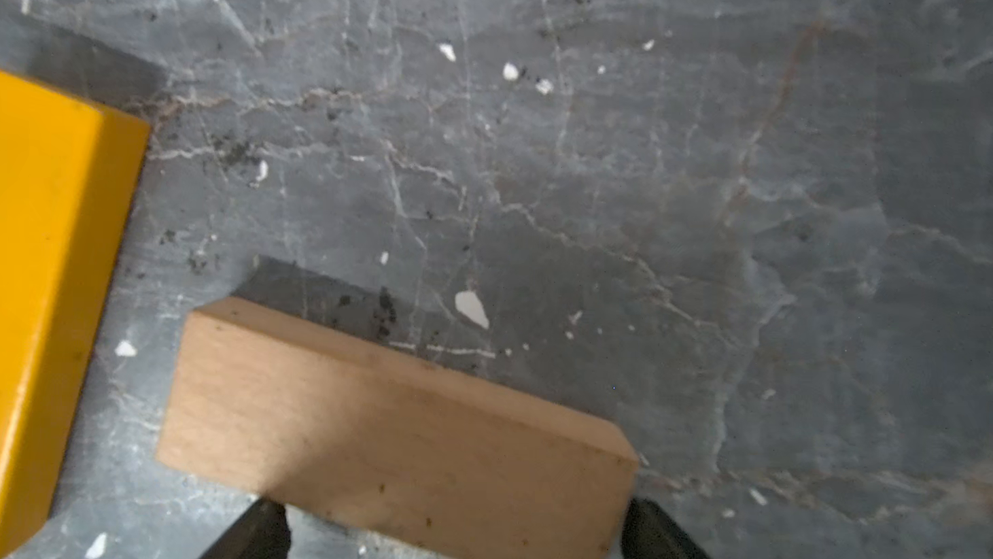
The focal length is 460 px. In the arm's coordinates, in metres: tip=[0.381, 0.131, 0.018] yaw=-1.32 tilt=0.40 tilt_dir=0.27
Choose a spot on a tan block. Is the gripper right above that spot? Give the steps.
Tan block: pixel (393, 453)
Where the gripper would land: (465, 520)
Offset right in the picture ≈ -0.014 m
Offset up in the picture ≈ 0.017 m
Picture right, in the arm's axes = (cos(yaw), sin(yaw)) = (cos(-1.32), sin(-1.32)) = (0.248, -0.969)
Picture up, in the arm's axes = (-sin(yaw), cos(yaw)) = (0.969, 0.248)
Move = offset right × picture right + offset up × picture up = -0.014 × (0.248, -0.969) + 0.017 × (0.969, 0.248) = (0.013, 0.018) m
New position = tip + move = (0.381, 0.131) + (0.013, 0.018) = (0.394, 0.149) m
Length of the move = √(0.013² + 0.018²) = 0.022 m
Lined up (within 0.02 m)? 0.022 ≥ 0.02, so no
